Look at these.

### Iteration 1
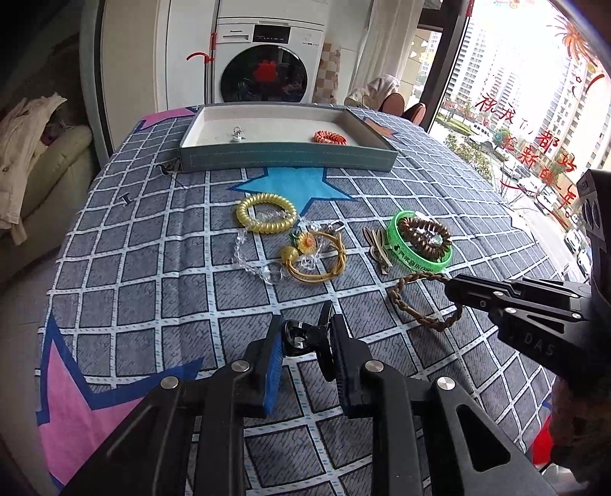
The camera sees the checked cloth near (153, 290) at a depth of 15.0 cm.
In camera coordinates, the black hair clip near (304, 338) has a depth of 11.6 cm.
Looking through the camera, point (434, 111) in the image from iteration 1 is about 97.4 cm away.
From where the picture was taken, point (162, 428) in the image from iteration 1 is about 4.3 cm away.

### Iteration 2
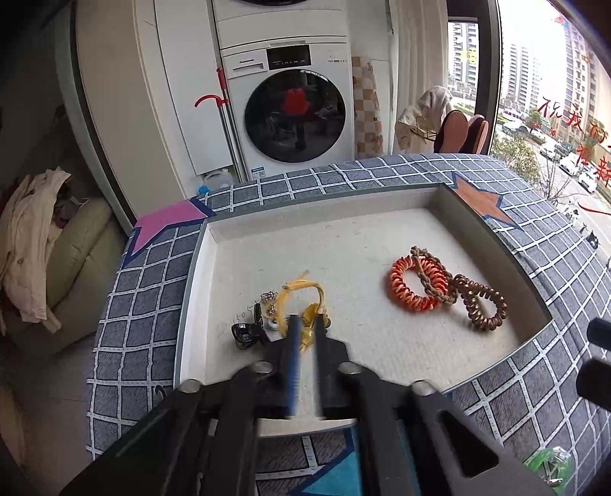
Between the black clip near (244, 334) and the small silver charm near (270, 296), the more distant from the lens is the small silver charm.
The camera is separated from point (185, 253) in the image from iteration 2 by 25.9 cm.
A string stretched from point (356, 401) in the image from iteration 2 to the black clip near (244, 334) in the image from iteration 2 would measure 11.3 cm.
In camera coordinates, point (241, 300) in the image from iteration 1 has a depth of 15.9 cm.
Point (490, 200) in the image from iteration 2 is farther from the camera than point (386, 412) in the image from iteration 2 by 22.3 cm.
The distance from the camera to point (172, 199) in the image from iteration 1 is 21.3 cm.
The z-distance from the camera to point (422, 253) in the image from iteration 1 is 21.4 cm.
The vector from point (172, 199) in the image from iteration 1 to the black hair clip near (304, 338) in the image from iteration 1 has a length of 20.1 cm.
